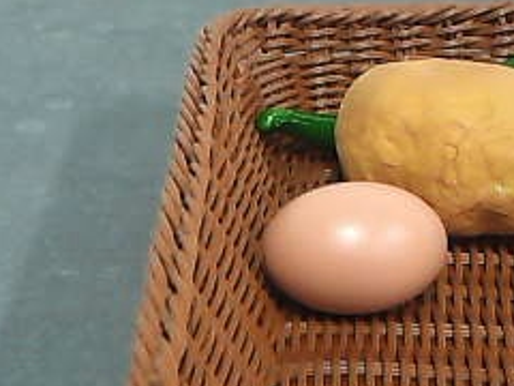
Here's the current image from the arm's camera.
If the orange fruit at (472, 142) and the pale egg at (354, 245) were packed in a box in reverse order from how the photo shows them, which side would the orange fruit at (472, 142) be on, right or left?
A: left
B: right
A

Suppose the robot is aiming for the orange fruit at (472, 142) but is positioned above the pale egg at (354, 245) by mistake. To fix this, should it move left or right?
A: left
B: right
B

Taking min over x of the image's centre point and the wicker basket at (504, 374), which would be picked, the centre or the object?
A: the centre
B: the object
A

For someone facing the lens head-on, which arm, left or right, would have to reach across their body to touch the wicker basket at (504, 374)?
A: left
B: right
B

